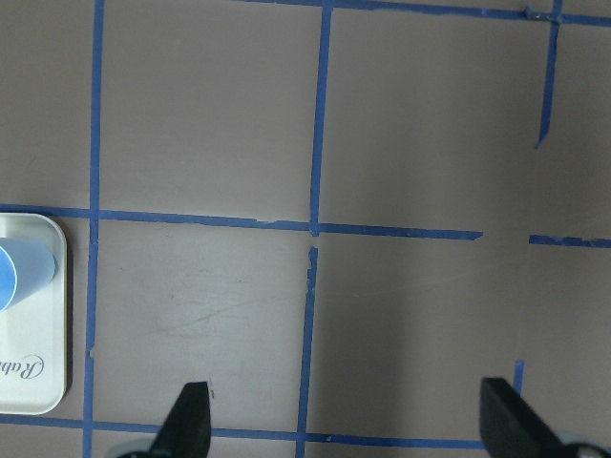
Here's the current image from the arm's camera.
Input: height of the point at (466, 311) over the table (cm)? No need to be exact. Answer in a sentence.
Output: Its height is 0 centimetres.
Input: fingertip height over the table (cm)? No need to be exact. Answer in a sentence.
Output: I'd estimate 33 centimetres.
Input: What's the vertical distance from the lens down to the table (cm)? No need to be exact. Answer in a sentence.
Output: It's 49 centimetres up.
